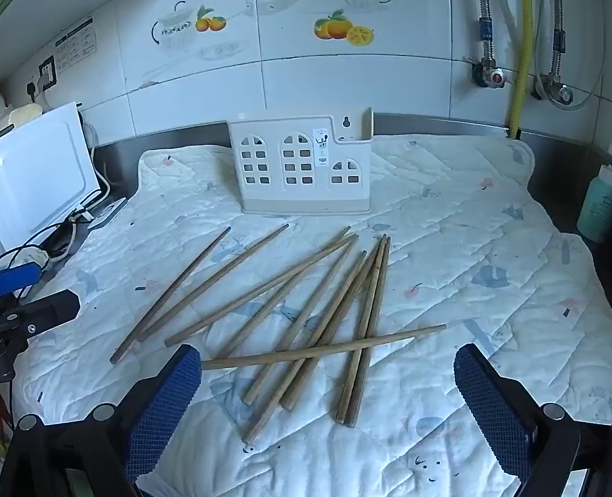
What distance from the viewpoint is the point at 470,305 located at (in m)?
0.267

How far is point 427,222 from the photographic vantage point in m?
0.400

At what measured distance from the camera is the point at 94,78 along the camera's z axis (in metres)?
0.536

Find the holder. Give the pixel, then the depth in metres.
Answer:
[301, 165], 0.401 metres

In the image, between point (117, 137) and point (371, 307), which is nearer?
point (371, 307)

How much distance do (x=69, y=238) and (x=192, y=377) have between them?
557 mm

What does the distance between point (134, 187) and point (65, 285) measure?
1.238ft

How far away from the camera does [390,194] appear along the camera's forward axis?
0.475 metres

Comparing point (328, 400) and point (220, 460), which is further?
point (328, 400)

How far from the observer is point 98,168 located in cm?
66.3

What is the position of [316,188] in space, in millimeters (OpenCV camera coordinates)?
(14, -82, 417)

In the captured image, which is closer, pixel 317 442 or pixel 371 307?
pixel 317 442

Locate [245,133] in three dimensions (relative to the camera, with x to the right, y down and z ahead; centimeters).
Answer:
(-8.1, -15.2, 39.0)

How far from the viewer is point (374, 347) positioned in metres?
0.245

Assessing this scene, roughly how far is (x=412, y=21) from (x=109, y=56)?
0.630 metres

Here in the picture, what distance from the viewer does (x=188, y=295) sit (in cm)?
31.5

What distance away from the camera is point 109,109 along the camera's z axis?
0.582 metres

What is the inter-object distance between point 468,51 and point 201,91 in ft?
1.615
